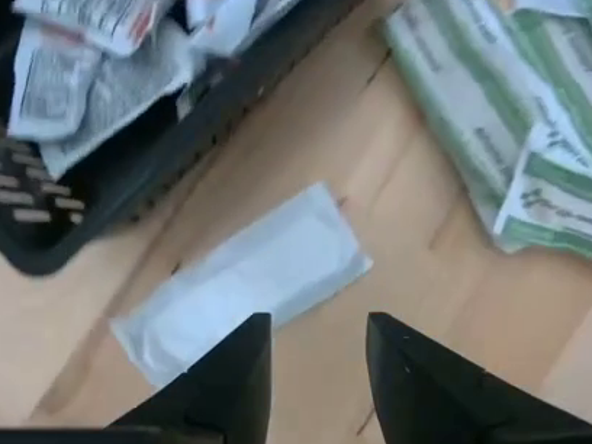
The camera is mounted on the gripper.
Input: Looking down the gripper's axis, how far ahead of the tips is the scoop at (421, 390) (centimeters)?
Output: There isn't a scoop in this view.
